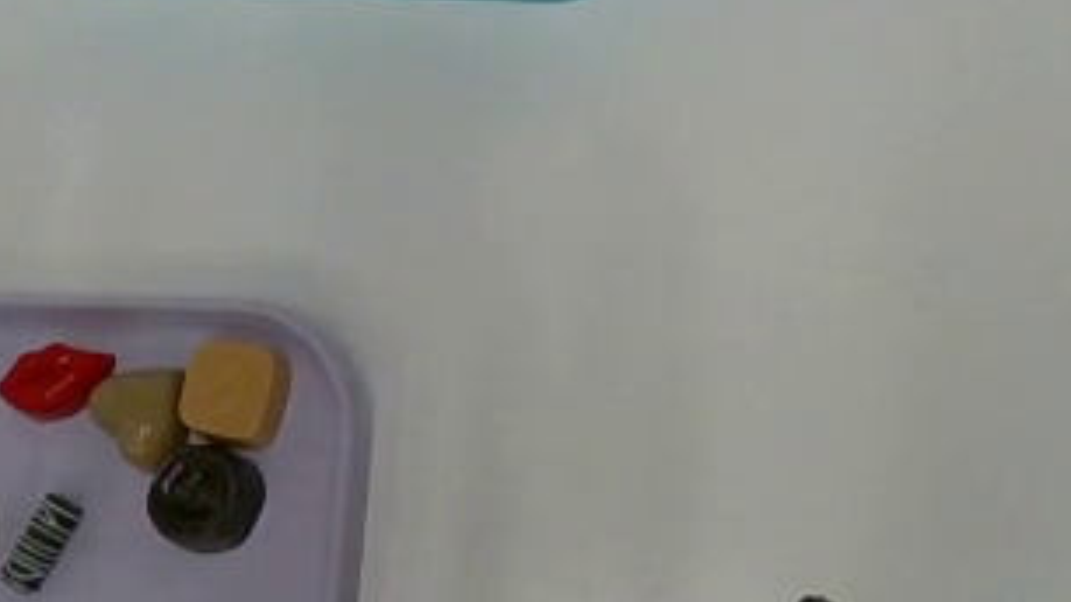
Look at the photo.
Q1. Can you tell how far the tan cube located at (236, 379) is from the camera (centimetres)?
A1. 34.9 cm

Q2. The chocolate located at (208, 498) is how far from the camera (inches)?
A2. 13.5 in

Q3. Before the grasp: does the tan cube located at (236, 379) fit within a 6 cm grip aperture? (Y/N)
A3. Y

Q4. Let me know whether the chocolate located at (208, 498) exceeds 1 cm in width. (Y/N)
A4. Y

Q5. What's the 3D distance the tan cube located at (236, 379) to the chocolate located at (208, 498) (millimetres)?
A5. 31 mm

